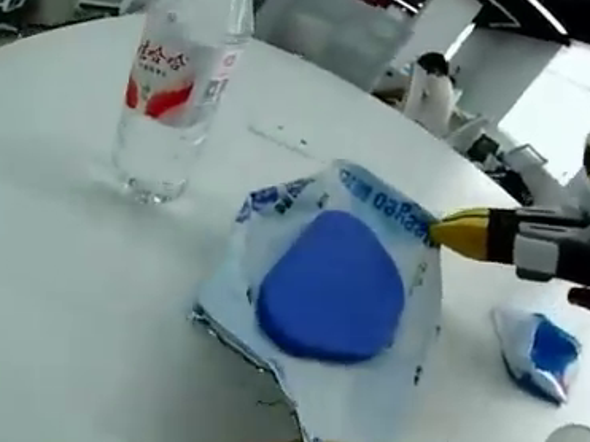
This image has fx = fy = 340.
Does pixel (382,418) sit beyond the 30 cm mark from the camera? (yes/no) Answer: No
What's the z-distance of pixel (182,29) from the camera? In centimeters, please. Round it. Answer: 14
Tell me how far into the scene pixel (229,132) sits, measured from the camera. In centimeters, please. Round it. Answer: 27
